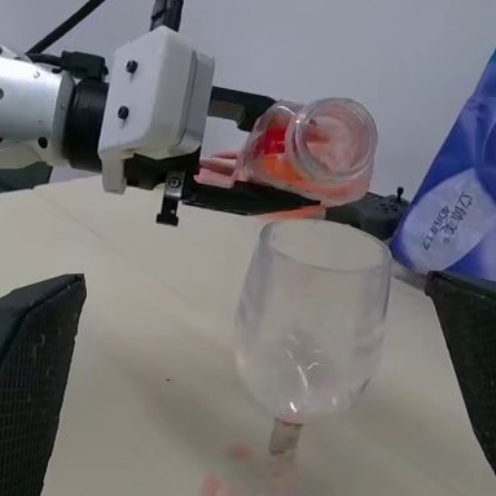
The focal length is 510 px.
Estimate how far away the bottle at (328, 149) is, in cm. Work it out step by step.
Actual size ~ 5.8 cm
Endpoints: (257, 125), (372, 164)
Apparent size = sqrt((372 - 257)**2 + (164 - 125)**2) = 121 px
Depth = focal length * actual size / apparent size = 510 * 5.8 / 121 = 24.4 cm
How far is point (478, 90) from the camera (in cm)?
53.3
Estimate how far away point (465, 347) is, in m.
0.088
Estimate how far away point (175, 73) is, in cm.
19.3
